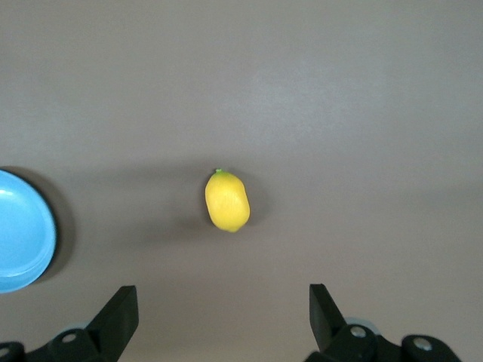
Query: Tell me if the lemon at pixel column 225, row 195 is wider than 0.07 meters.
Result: No
